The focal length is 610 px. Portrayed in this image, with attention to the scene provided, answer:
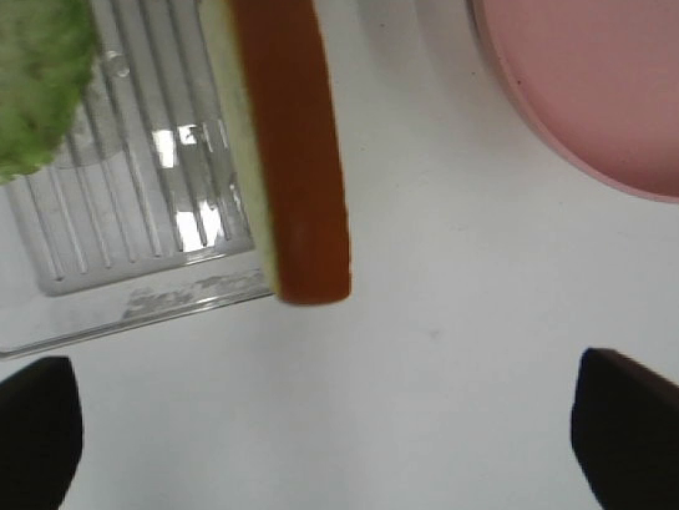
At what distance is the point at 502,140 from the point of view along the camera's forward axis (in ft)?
0.958

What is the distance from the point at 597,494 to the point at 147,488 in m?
0.250

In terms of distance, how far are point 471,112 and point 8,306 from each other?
0.230 meters

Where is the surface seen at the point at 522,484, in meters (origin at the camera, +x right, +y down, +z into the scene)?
(0.097, 0.122, 0.337)

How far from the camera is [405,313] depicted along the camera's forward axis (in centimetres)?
30.5

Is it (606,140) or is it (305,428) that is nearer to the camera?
(606,140)

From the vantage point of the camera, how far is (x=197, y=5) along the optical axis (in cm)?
25.8

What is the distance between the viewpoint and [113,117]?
0.876 ft

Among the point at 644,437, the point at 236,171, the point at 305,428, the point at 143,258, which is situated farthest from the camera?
the point at 305,428

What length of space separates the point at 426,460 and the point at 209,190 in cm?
17.8

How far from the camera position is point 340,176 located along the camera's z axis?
16.6 cm

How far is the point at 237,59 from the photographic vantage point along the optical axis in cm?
14.9

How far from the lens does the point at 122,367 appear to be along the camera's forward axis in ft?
0.962

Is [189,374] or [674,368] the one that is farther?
[674,368]

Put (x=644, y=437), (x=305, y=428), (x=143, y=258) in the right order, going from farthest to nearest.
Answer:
(x=305, y=428)
(x=143, y=258)
(x=644, y=437)

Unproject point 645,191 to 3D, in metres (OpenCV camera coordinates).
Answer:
(0.137, -0.029, 0.280)

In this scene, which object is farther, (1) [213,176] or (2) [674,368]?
(2) [674,368]

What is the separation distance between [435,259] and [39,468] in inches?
8.73

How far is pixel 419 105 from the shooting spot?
0.283 m

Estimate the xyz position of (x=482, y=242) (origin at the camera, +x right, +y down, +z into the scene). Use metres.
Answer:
(0.070, -0.006, 0.302)

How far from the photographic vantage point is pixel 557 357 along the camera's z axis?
1.055ft

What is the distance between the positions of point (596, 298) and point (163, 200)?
0.218 meters

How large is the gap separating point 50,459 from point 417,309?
21.7 cm
